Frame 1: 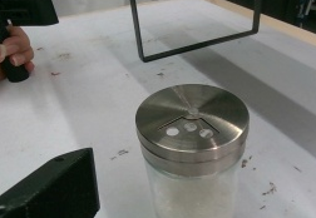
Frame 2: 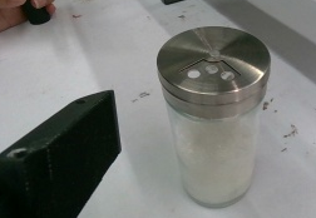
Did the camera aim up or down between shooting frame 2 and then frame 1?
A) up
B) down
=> A) up
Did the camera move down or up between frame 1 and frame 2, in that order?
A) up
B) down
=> B) down
